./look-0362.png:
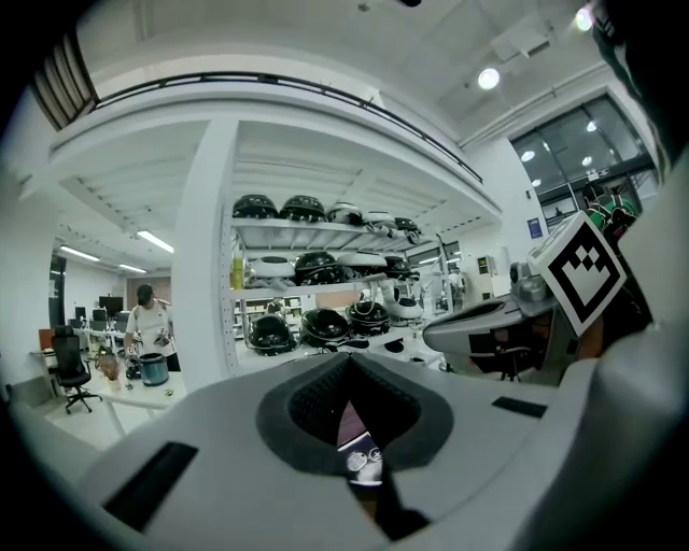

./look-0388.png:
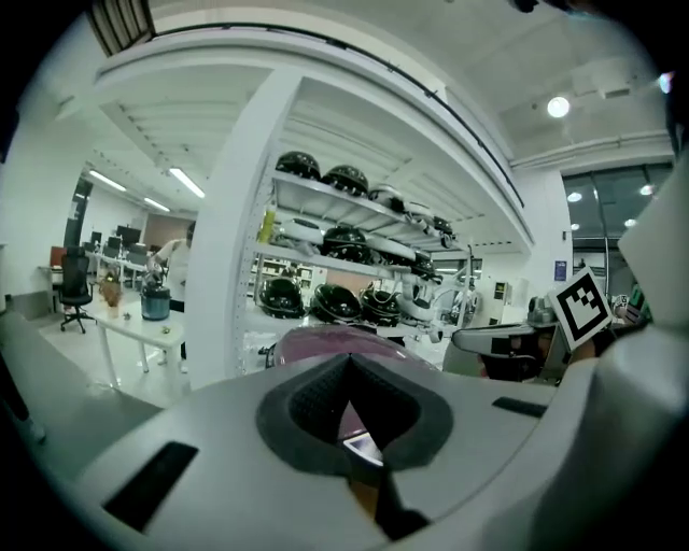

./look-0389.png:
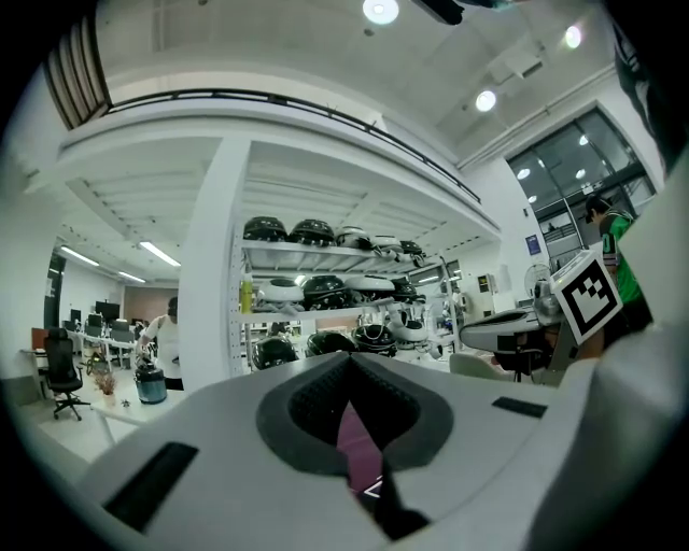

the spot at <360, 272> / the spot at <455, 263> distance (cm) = 400.0
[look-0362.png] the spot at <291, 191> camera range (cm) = 212.5
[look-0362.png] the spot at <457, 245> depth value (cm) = 425.1
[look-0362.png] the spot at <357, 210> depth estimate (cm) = 119.7
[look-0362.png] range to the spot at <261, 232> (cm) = 104.3
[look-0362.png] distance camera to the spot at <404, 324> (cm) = 132.0
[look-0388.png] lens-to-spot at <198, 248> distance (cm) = 57.4
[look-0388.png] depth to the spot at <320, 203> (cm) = 113.7
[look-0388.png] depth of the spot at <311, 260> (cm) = 88.5
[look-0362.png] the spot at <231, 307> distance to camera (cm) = 77.0
